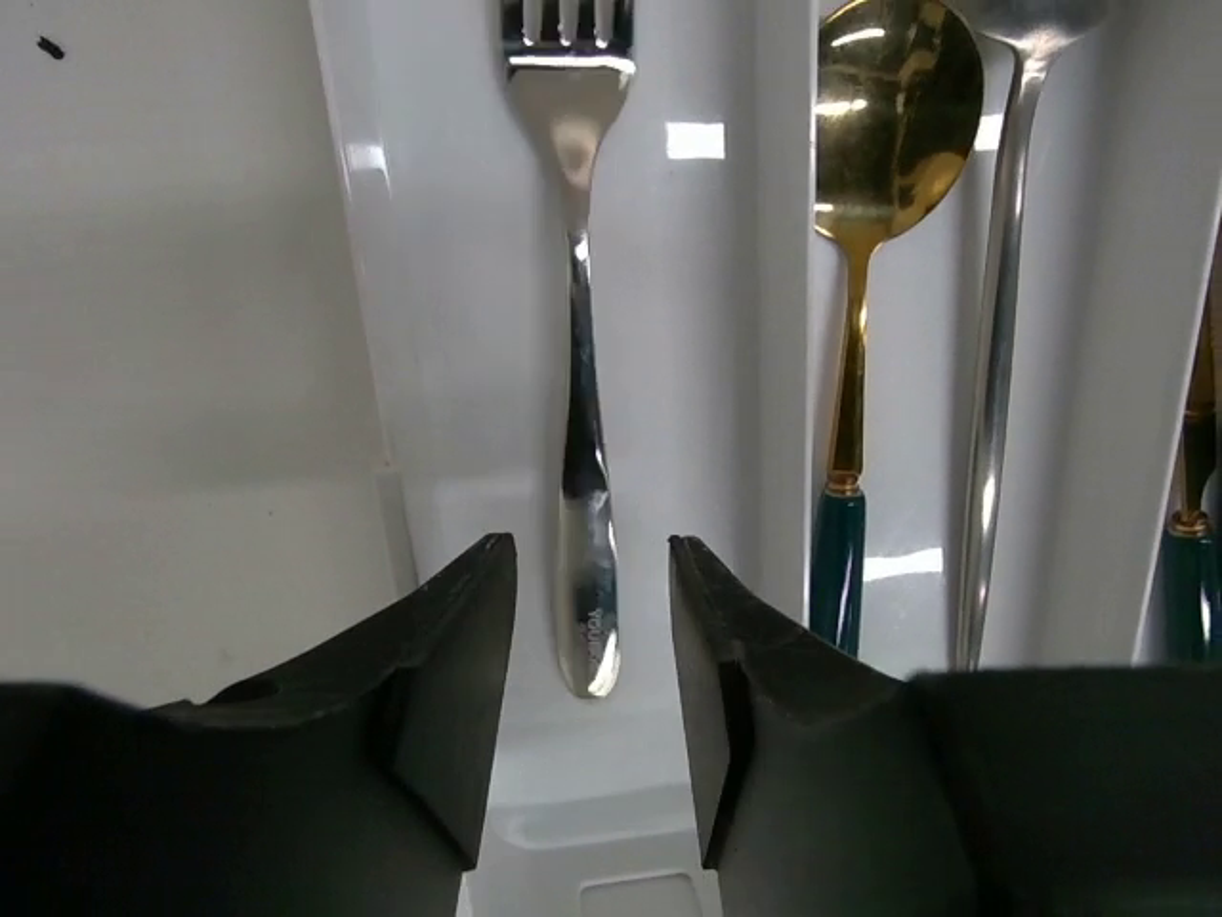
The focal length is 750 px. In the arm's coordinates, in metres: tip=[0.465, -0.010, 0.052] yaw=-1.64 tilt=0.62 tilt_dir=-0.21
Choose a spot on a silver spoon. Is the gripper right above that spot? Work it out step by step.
Silver spoon: at (1037, 29)
Where the gripper would land: (580, 506)
Offset right in the image ≈ 0.091 m
Offset up in the image ≈ 0.100 m
Image right, in the arm's axes = (cos(yaw), sin(yaw)) = (cos(-1.64), sin(-1.64)) = (-0.069, -0.998)
Image up, in the arm's axes = (-sin(yaw), cos(yaw)) = (0.998, -0.069)
Move = offset right · image right + offset up · image up = 0.091 · (-0.069, -0.998) + 0.100 · (0.998, -0.069) = (0.094, -0.098) m
Goal = tip + move = (0.465, -0.010) + (0.094, -0.098) = (0.559, -0.108) m
Length of the move = √(0.094² + (-0.098)²) = 0.136 m
Lined up (within 0.02 m)? 0.136 ≥ 0.02, so no
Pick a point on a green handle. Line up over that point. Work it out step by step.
Green handle: at (837, 553)
Where the gripper would land: (580, 506)
Offset right in the image ≈ 0.061 m
Offset up in the image ≈ -0.013 m
Image right, in the arm's axes = (cos(yaw), sin(yaw)) = (cos(-1.64), sin(-1.64)) = (-0.069, -0.998)
Image up, in the arm's axes = (-sin(yaw), cos(yaw)) = (0.998, -0.069)
Move = offset right · image right + offset up · image up = 0.061 · (-0.069, -0.998) + (-0.013) · (0.998, -0.069) = (-0.017, -0.060) m
Goal = tip + move = (0.465, -0.010) + (-0.017, -0.060) = (0.448, -0.070) m
Length of the move = √((-0.017)² + (-0.060)²) = 0.062 m
Lined up to begin with (within 0.02 m)? 0.062 ≥ 0.02, so no
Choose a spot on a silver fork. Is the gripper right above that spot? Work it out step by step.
Silver fork: at (569, 67)
Where the gripper would land: (580, 506)
Offset right in the image ≈ 0.000 m
Offset up in the image ≈ 0.092 m
Image right, in the arm's axes = (cos(yaw), sin(yaw)) = (cos(-1.64), sin(-1.64)) = (-0.069, -0.998)
Image up, in the arm's axes = (-sin(yaw), cos(yaw)) = (0.998, -0.069)
Move = offset right · image right + offset up · image up = 0.000 · (-0.069, -0.998) + 0.092 · (0.998, -0.069) = (0.092, -0.006) m
Goal = tip + move = (0.465, -0.010) + (0.092, -0.006) = (0.557, -0.016) m
Length of the move = √(0.092² + (-0.006)²) = 0.092 m
Lined up (within 0.02 m)? 0.092 ≥ 0.02, so no
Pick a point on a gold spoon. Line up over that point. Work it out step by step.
Gold spoon: at (902, 75)
Where the gripper would land: (580, 506)
Offset right in the image ≈ 0.063 m
Offset up in the image ≈ 0.091 m
Image right, in the arm's axes = (cos(yaw), sin(yaw)) = (cos(-1.64), sin(-1.64)) = (-0.069, -0.998)
Image up, in the arm's axes = (-sin(yaw), cos(yaw)) = (0.998, -0.069)
Move = offset right · image right + offset up · image up = 0.063 · (-0.069, -0.998) + 0.091 · (0.998, -0.069) = (0.086, -0.069) m
Goal = tip + move = (0.465, -0.010) + (0.086, -0.069) = (0.551, -0.079) m
Length of the move = √(0.086² + (-0.069)²) = 0.110 m
Lined up to begin with (within 0.02 m)? 0.110 ≥ 0.02, so no
